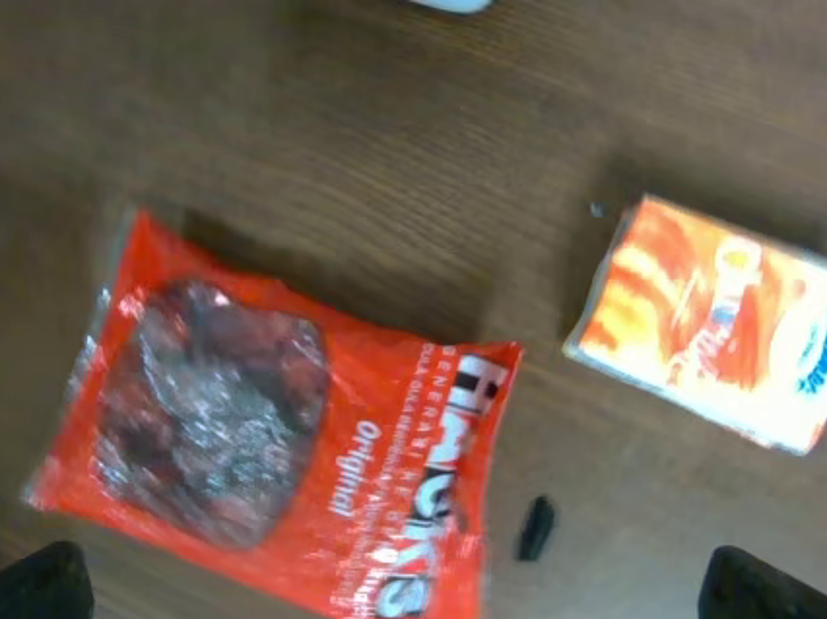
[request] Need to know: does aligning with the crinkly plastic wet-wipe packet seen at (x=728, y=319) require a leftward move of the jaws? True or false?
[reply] false
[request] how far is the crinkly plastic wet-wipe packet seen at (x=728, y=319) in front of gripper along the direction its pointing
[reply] Around 9.7 centimeters to go.
